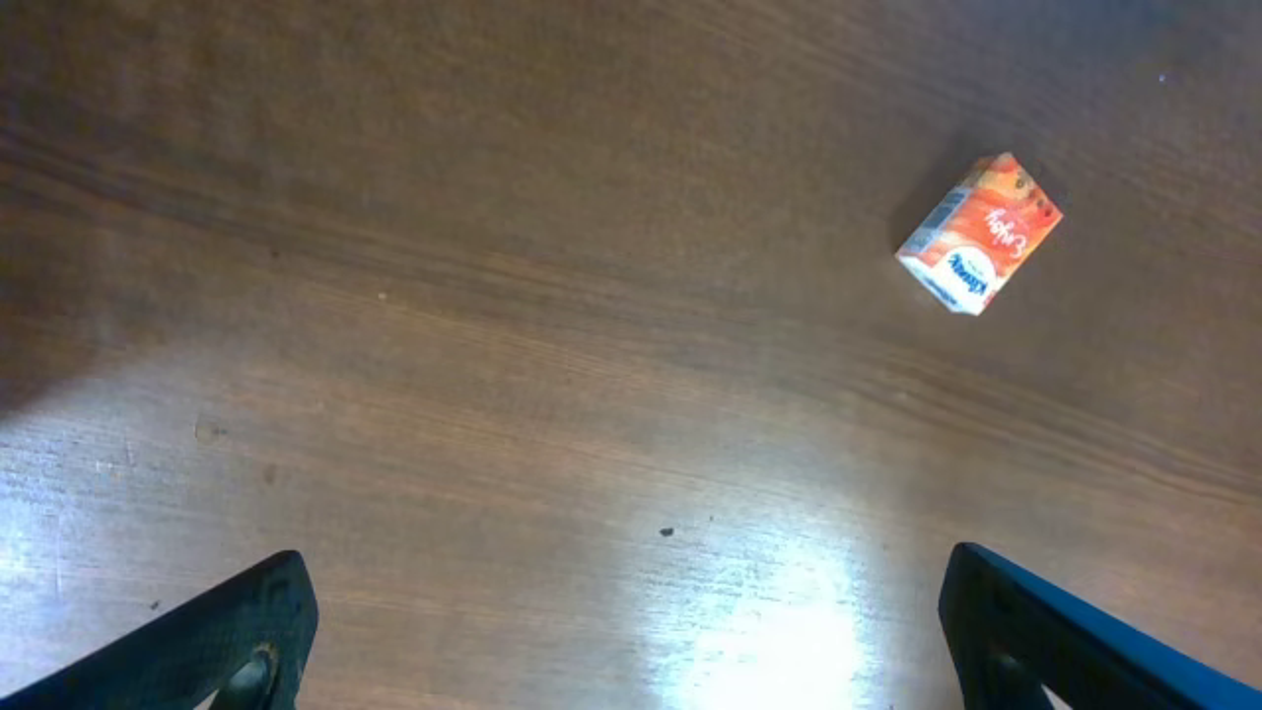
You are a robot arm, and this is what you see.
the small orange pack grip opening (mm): 54
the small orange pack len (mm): 80
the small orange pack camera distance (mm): 346
